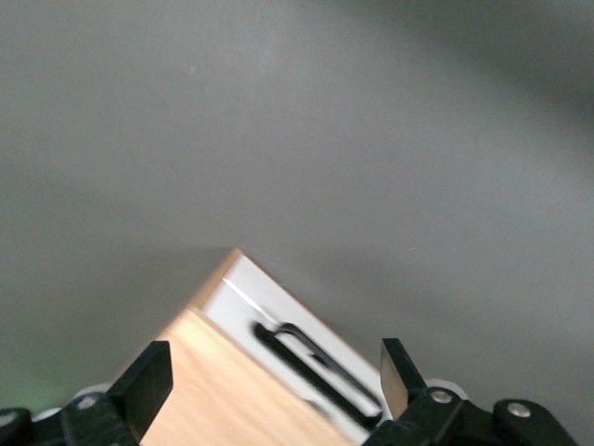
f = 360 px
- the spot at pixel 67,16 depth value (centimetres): 47.9
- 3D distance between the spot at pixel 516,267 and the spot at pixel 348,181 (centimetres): 27.9
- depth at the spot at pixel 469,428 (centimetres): 9.9
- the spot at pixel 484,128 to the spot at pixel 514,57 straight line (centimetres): 9.4
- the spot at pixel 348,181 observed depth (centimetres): 51.0
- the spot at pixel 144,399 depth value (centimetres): 12.5
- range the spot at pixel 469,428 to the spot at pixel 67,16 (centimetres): 62.3
